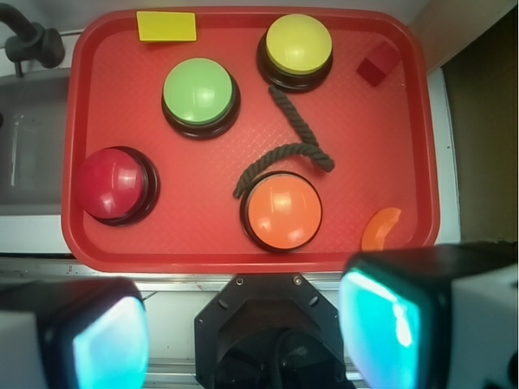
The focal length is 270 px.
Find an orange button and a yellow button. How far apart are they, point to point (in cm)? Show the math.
Orange button: pixel (281, 210), depth ≈ 25.7 cm
Yellow button: pixel (298, 45), depth ≈ 27.3 cm
Gap across the image ≈ 17.2 cm
Depth gap = 27.3 − 25.7 = 1.6 cm
Total distance = √(gap across the image² + depth gap²) = √(17.2² + 1.6²) = 17.3 cm
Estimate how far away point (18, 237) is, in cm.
28.7
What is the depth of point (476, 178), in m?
0.283
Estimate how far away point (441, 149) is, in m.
0.311
